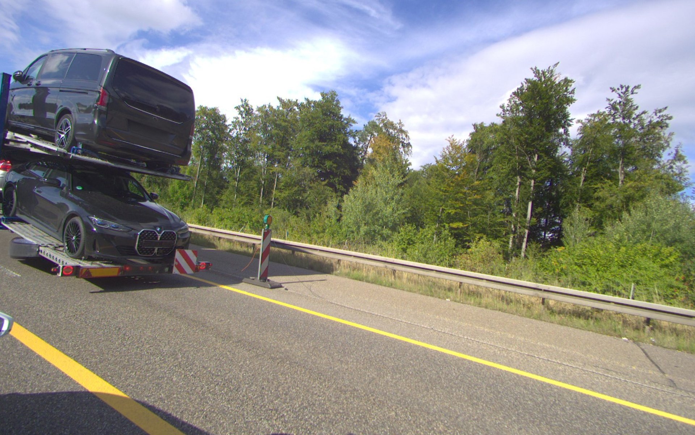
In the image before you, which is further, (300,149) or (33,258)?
(300,149)

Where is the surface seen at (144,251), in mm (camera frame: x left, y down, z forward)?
(3316, 374, 5797)

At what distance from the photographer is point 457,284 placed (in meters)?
10.9

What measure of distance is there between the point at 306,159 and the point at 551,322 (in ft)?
177

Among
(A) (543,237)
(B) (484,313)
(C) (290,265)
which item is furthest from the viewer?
(A) (543,237)

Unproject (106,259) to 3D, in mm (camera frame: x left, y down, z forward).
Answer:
(3631, 469, 5350)

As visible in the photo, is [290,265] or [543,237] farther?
[543,237]

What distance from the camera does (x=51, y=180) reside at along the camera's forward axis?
6839 millimetres

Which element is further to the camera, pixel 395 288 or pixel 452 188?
pixel 452 188

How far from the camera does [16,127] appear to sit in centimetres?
756

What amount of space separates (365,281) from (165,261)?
5.71 m

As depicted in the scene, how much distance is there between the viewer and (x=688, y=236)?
61.2 ft

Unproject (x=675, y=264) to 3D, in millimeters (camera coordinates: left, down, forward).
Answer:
(-14085, 1525, 15386)

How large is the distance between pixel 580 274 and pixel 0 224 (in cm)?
1973

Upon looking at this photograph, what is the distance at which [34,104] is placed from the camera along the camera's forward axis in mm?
7095

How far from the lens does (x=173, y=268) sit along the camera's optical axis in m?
6.33

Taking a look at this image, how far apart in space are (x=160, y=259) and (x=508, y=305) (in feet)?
25.7

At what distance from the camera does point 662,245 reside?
1870 centimetres

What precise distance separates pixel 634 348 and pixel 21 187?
12.0 metres

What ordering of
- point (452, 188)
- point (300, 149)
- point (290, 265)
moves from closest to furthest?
1. point (290, 265)
2. point (452, 188)
3. point (300, 149)

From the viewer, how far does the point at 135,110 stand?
19.1 ft

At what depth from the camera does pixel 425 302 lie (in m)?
8.32

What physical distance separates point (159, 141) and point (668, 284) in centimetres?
1768
